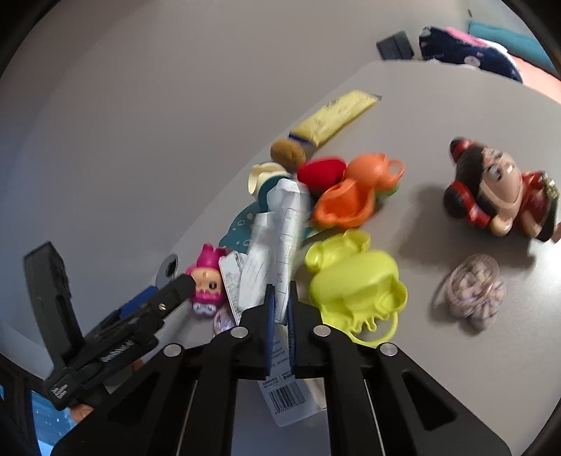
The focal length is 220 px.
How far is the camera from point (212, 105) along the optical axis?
252mm

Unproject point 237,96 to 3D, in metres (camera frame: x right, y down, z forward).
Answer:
(-0.063, -0.203, 0.262)

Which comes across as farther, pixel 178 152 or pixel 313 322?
pixel 178 152

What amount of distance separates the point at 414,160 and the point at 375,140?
57 millimetres

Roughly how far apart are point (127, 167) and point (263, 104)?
0.222m

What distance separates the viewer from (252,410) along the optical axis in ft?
0.402

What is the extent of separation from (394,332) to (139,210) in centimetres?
33.1

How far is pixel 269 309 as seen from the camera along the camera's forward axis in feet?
0.316

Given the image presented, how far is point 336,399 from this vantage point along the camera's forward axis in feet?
0.151

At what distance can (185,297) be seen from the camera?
14.9 cm

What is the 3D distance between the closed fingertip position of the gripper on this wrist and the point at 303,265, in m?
0.048

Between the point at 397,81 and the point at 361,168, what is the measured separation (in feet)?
0.830

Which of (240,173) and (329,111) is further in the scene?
(240,173)

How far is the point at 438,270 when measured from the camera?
111 millimetres

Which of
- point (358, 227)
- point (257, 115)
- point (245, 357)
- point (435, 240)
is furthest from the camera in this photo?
point (257, 115)

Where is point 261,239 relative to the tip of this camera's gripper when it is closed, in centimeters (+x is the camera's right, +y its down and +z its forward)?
(-1.4, -3.5, 1.7)

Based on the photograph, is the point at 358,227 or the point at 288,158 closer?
the point at 358,227

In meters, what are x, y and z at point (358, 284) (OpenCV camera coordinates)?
(0.040, 0.025, 0.105)

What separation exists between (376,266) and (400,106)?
23.5cm

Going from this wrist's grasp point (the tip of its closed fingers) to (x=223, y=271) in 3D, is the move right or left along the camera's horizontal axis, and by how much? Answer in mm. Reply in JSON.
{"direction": "left", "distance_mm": 50}

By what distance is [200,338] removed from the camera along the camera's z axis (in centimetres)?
18.8

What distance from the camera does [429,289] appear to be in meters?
0.109

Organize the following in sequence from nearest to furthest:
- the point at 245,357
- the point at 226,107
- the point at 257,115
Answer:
the point at 245,357 → the point at 226,107 → the point at 257,115

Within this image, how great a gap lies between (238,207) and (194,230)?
91 mm

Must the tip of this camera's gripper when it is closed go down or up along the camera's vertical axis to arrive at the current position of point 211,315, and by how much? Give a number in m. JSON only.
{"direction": "down", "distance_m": 0.035}

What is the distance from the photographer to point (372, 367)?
63 mm

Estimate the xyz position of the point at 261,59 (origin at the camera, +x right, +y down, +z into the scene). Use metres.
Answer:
(-0.029, -0.268, 0.246)
